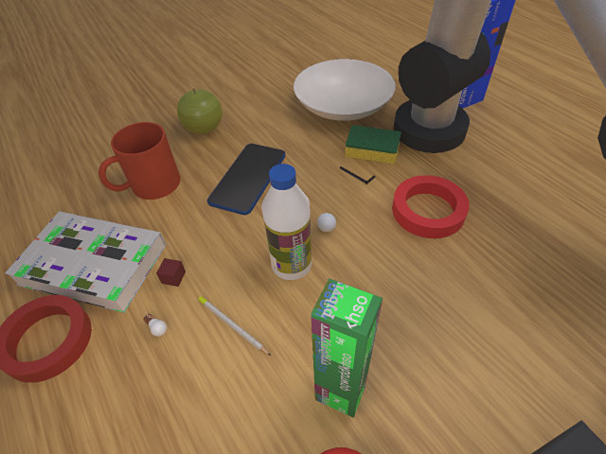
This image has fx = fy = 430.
Measured from the camera, the farther of the spot at (338, 100) and the box located at (343, 344) is the spot at (338, 100).
The range from the camera to the cube located at (170, 271) is 57.7 centimeters.
Measured from the camera, the spot at (272, 308) is 56.3 centimeters away.
distance from the cube located at (170, 271) to the box located at (343, 344) is roughly 31.3 centimeters
Relative to the camera, the spot at (214, 5) sits at a depth of 119.9 centimeters.
From the camera's viewpoint, the closer of the spot at (509, 292) and the spot at (329, 323) is the spot at (329, 323).
